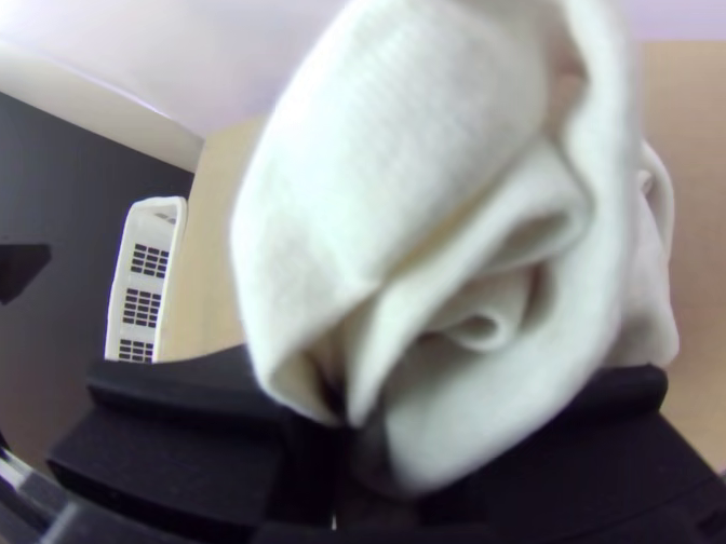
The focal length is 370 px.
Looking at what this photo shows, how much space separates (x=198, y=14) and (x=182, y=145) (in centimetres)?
76.3

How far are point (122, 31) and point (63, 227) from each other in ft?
3.231

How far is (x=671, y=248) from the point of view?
0.196 meters

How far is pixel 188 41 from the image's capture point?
50.0 centimetres

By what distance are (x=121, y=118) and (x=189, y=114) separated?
0.333 metres

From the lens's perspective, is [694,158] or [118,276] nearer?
[694,158]

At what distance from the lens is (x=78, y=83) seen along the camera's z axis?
2.243ft

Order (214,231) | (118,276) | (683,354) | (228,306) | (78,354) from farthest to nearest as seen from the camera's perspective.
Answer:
(78,354) → (118,276) → (214,231) → (228,306) → (683,354)

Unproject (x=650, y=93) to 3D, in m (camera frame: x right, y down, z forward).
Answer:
(0.236, -0.137, 0.208)

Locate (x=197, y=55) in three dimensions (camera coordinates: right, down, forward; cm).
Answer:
(-31.3, -38.4, 54.6)

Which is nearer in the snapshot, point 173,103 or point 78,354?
point 173,103

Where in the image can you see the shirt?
[444, 213]

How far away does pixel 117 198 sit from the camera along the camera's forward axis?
4.103ft

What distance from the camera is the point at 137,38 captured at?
19.25 inches

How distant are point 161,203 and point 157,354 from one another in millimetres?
332

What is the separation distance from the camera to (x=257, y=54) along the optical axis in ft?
1.741

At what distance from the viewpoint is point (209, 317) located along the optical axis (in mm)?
528

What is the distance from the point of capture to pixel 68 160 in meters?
1.054
